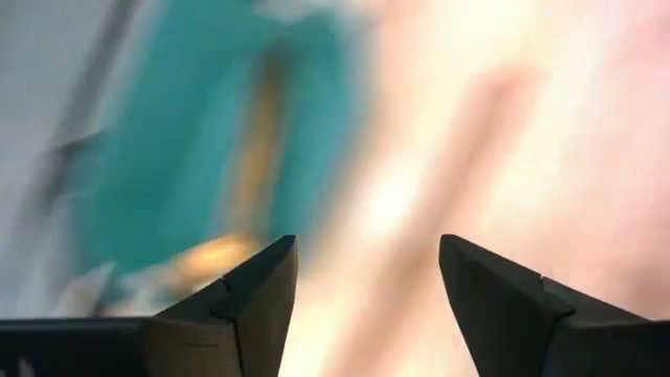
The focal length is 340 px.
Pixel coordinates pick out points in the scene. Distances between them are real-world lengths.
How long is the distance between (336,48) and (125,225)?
0.683ft

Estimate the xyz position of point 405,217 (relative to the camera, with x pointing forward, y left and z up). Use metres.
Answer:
(0.239, -0.047, -0.018)

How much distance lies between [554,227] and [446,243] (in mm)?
152

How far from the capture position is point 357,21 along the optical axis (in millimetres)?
262

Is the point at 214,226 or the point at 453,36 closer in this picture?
the point at 453,36

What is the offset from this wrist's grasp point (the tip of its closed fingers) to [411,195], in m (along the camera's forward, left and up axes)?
(0.130, -0.042, 0.017)

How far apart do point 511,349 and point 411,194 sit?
172 mm

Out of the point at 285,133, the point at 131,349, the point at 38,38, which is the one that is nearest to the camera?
the point at 131,349

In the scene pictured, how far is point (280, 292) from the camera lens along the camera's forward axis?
8.5cm

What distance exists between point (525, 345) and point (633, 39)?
0.240 meters

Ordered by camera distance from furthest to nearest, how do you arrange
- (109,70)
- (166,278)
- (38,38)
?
(38,38), (109,70), (166,278)

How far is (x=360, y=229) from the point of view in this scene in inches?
9.75

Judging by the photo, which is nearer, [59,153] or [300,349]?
[300,349]

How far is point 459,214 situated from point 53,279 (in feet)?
1.286

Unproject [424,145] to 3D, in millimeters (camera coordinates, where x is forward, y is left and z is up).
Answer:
(240, -61, 33)

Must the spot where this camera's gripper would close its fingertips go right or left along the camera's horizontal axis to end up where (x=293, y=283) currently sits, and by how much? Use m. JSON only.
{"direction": "left", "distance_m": 0.023}

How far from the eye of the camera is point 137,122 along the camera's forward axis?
0.775 ft

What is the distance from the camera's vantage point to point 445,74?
0.240 meters

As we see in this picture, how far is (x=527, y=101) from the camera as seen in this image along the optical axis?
0.733 ft

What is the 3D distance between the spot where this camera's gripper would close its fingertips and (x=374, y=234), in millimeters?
136

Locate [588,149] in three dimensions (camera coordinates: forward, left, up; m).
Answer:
(0.211, -0.157, 0.027)

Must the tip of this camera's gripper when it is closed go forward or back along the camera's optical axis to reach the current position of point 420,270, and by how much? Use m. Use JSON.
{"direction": "forward", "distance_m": 0.124}

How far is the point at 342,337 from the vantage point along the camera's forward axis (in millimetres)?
245

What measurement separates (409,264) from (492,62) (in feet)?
0.494

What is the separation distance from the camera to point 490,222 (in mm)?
223

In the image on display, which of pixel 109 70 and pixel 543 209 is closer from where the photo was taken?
pixel 543 209

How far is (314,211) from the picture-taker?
25.8 cm
